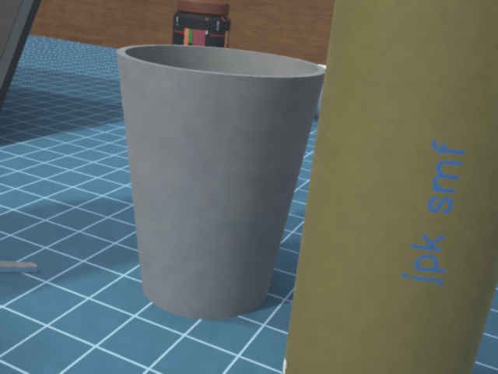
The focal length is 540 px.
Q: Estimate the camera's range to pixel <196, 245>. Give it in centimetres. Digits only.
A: 20.4
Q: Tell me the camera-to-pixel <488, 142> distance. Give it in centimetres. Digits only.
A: 11.4
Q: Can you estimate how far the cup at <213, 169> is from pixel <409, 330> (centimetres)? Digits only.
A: 8.9
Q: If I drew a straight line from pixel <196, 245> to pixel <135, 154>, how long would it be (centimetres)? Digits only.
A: 4.1
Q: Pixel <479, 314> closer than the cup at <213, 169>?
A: Yes
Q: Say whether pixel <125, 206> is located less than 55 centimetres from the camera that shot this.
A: Yes
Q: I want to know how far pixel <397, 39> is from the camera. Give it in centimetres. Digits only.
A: 11.2
